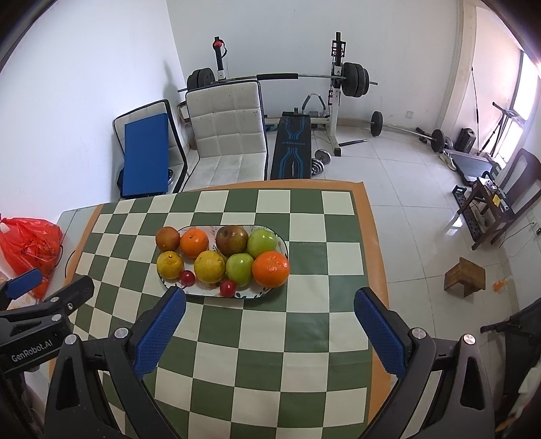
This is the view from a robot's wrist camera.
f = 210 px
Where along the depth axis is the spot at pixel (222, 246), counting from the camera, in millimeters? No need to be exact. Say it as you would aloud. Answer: Three hundred seventy-nine millimetres
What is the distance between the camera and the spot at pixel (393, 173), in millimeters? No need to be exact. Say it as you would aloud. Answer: One thousand five hundred fifty-three millimetres
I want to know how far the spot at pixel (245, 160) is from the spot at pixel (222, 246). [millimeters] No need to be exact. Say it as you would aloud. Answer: Eight hundred millimetres
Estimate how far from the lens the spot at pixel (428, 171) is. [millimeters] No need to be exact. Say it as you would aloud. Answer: One thousand five hundred sixty-six millimetres
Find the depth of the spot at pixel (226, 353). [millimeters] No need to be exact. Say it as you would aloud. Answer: Three hundred seventeen millimetres
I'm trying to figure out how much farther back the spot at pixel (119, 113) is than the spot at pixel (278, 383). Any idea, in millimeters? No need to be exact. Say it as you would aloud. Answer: Six hundred twenty millimetres
